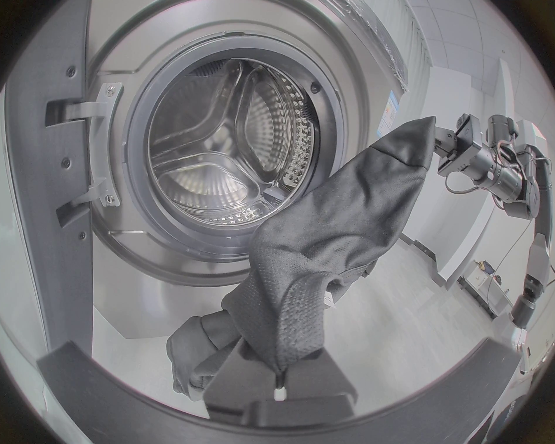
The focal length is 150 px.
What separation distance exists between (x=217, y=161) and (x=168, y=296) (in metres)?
0.38

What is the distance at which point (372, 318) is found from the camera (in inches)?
22.41

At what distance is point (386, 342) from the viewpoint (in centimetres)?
46.3

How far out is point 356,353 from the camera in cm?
41.2

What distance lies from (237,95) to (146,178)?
1.196ft

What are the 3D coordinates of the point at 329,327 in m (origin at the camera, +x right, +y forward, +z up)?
(0.202, 0.496, -0.405)

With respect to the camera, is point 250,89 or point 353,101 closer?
point 353,101

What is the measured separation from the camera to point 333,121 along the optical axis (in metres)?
0.21

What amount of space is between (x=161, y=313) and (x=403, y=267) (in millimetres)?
1686

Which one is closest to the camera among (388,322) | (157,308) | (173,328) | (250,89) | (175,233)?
(175,233)

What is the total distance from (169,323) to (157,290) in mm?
136

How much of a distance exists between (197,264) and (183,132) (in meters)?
0.35

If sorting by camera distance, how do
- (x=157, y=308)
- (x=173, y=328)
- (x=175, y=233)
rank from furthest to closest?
1. (x=173, y=328)
2. (x=157, y=308)
3. (x=175, y=233)

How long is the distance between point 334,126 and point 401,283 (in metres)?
1.24

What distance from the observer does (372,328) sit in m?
0.52

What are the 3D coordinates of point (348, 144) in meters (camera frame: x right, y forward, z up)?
(0.137, 0.256, 0.150)

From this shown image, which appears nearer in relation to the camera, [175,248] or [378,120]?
[175,248]

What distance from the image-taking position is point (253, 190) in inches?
21.62

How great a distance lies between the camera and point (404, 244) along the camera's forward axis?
179.8cm

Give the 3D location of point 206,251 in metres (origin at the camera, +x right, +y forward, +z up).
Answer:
(-0.111, 0.222, -0.047)

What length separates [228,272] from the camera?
10.66 inches

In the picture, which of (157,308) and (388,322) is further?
(388,322)

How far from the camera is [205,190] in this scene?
17.35 inches
